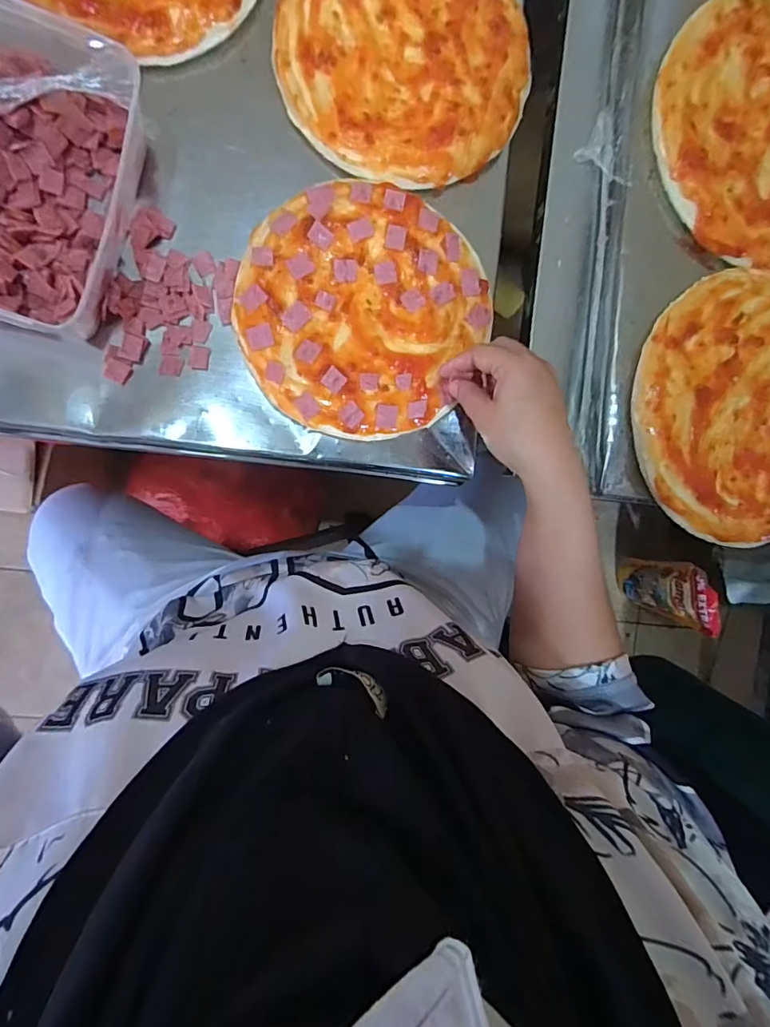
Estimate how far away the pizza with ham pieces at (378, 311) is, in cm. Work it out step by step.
Endpoints: (230, 311), (492, 311)
Real size ≈ 20.8 cm
Size in the image = 492 - 230 = 262 px
Focal length ≈ 500 px
Depth = focal length * real size / size in the image = 500 * 20.8 / 262 = 39.7 cm
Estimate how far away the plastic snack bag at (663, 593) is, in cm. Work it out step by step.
Endpoints: (617, 571), (721, 610)
Real size ≈ 25.0 cm
Size in the image = sqrt((721 - 617)^2 + (610 - 571)^2) = 111 px
Depth = focal length * real size / size in the image = 500 * 25.0 / 111 = 112.6 cm
